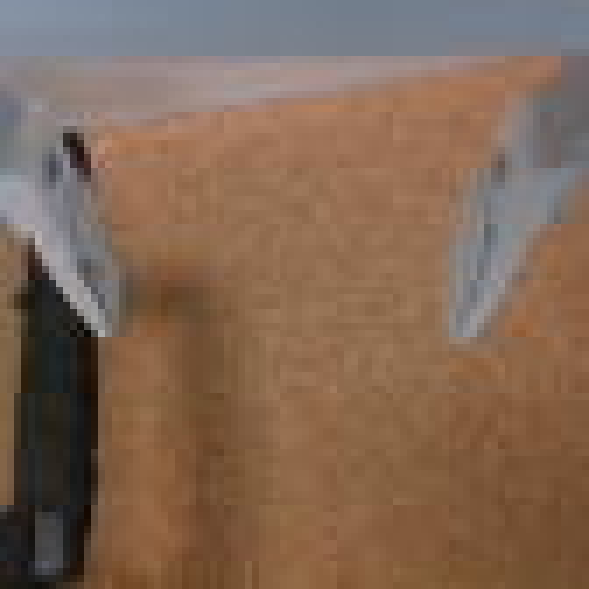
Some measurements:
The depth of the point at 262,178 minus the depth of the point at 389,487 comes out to 11.6 centimetres.
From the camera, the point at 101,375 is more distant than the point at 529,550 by 6.4 centimetres.
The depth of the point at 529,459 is 43.3 centimetres.
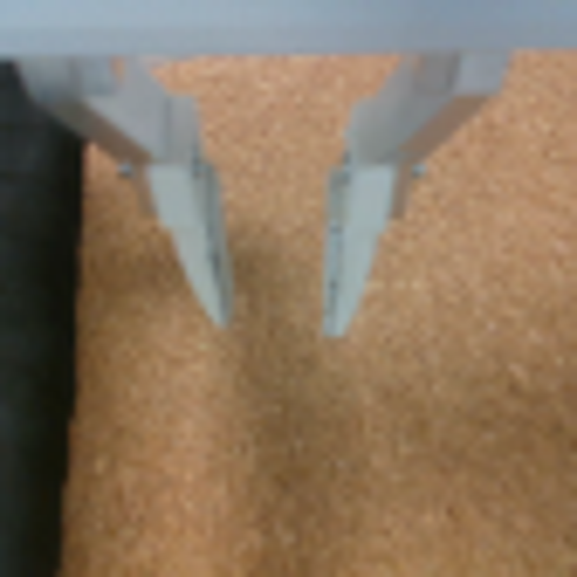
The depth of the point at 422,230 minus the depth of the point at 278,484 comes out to 5.6 centimetres.
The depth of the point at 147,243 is 38.8 centimetres.
